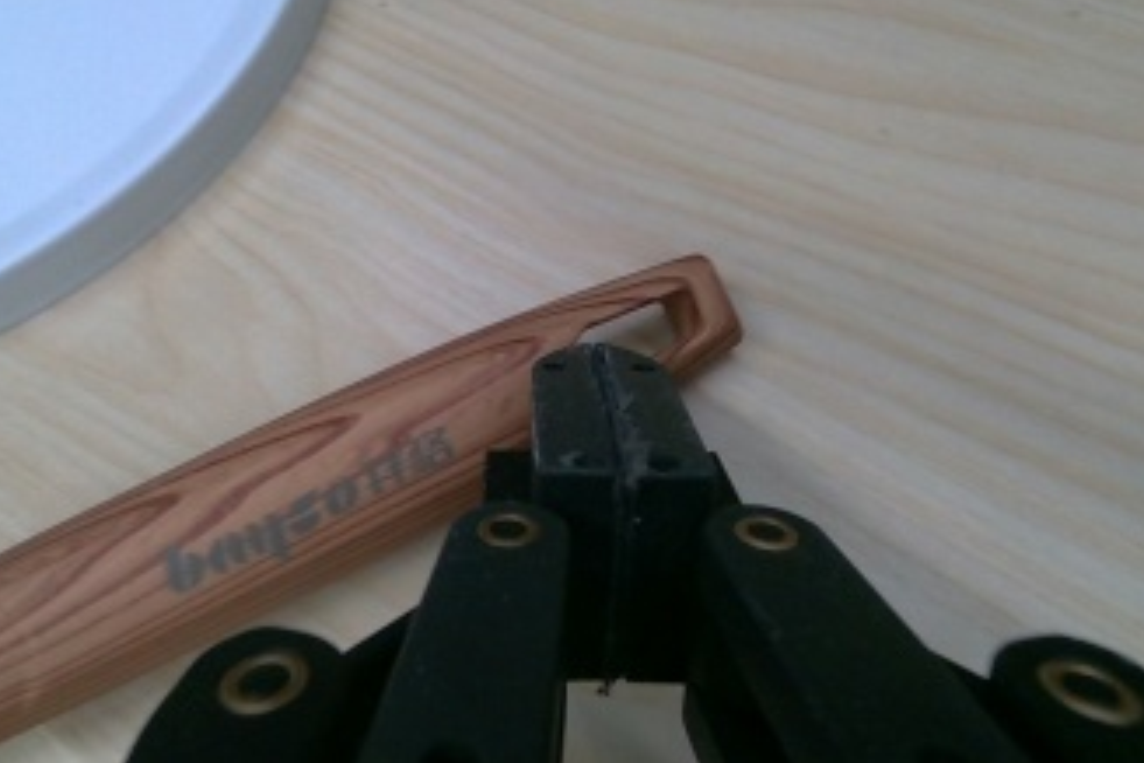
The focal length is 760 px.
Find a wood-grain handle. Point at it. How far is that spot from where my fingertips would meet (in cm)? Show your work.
Where the fingertips would meet: pixel (577, 394), depth ≈ 11.2 cm
Wood-grain handle: pixel (145, 579), depth ≈ 8.3 cm
Ahead = object depth − fingertip depth = 8.3 − 11.2 = -2.9 cm
Right of the fingertips ≈ -5.0 cm
Down from the fingertips ≈ 1.9 cm
Straight-line distance = √(ahead² + right² + down²) = √((-2.9)² + (-5.0)² + 1.9²) = 6.1 cm
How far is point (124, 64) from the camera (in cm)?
15.2
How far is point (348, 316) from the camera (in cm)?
13.4
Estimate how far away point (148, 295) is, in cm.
14.0
